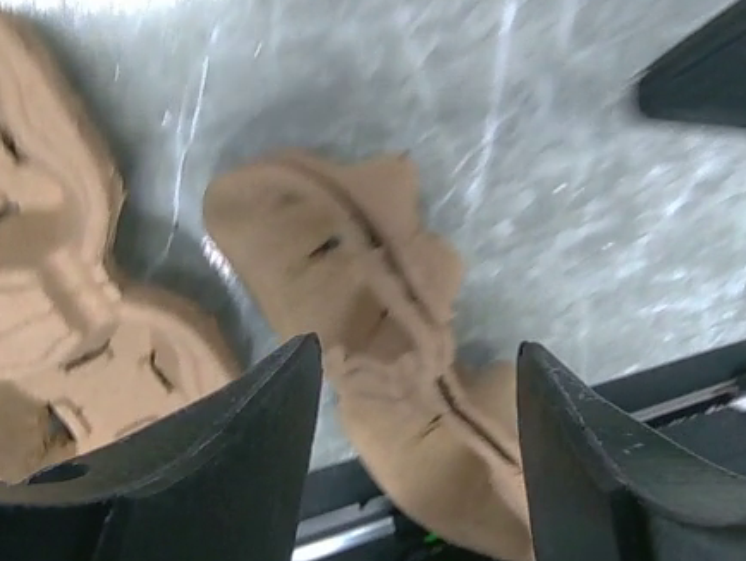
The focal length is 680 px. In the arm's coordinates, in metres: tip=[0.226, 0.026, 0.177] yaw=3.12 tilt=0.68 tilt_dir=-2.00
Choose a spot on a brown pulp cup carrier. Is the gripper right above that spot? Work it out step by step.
Brown pulp cup carrier: pixel (36, 360)
Where the gripper would land: (340, 245)
Gap right in the image ~ -0.106 m
Gap up in the image ~ -0.034 m
Image right, in the arm's axes = (cos(yaw), sin(yaw)) = (cos(3.12), sin(3.12)) = (-1.000, 0.022)
Image up, in the arm's axes = (-sin(yaw), cos(yaw)) = (-0.022, -1.000)
Move = gap right * image right + gap up * image up = -0.106 * (-1.000, 0.022) + (-0.034) * (-0.022, -1.000) = (0.107, 0.032) m
Goal = tip + move = (0.226, 0.026) + (0.107, 0.032) = (0.333, 0.058) m
Distance to move = sqrt(0.107**2 + 0.032**2) = 0.112 m
Lined up (within 0.02 m)? 0.112 >= 0.02, so no
